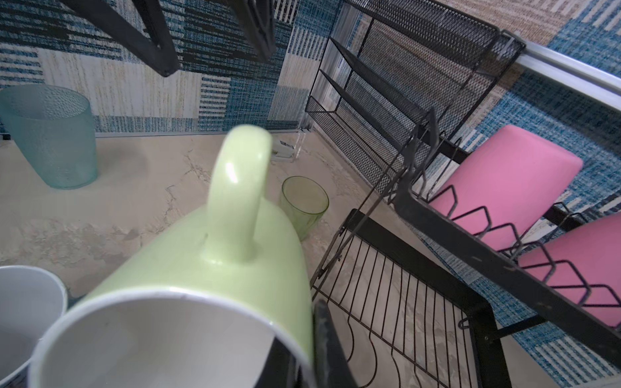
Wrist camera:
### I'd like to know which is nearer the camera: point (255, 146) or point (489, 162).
point (255, 146)

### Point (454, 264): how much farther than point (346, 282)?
16.7 centimetres

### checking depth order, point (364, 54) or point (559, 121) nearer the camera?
point (559, 121)

